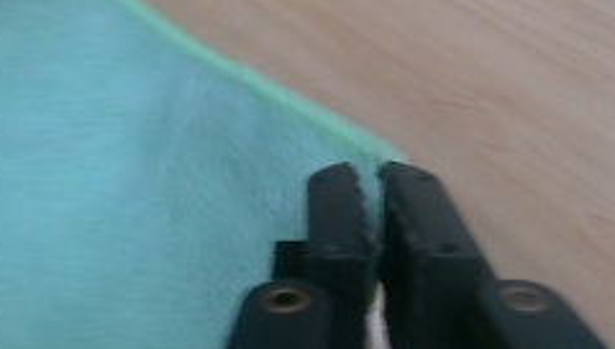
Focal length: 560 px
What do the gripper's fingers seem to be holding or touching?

The edge of a teal cloth

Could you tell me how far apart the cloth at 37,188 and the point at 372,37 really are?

approx 14.3 centimetres

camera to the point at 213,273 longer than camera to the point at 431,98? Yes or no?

No.

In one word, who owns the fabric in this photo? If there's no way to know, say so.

Unknown

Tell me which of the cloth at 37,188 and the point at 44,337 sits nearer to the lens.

The point at 44,337 is nearer the lens.

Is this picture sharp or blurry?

Quite blurry

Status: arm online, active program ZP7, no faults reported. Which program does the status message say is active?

Program ZP7

